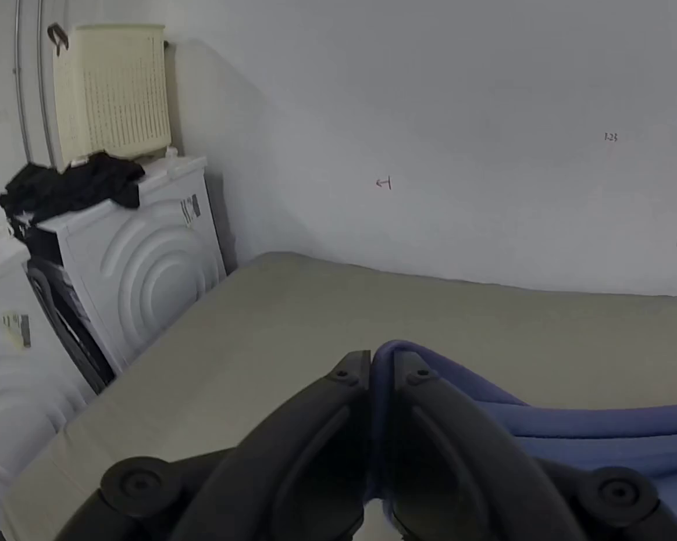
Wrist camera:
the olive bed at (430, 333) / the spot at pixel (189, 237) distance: 79 cm
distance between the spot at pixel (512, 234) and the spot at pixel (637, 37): 68 cm
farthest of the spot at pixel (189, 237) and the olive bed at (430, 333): the spot at pixel (189, 237)
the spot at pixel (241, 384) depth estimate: 67 cm
